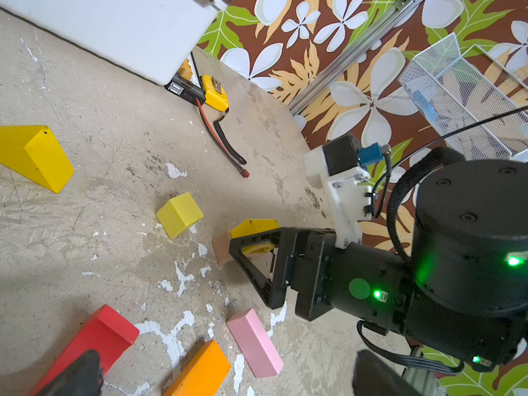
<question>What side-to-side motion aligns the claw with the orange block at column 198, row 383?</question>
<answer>2.2 cm to the left</answer>
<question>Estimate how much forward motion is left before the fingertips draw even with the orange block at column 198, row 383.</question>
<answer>6.7 cm</answer>
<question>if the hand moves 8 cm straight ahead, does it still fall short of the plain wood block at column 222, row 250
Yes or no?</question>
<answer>yes</answer>
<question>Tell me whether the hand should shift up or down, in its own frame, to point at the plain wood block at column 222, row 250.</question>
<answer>down</answer>
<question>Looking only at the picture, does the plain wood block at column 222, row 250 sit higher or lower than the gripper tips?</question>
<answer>higher</answer>
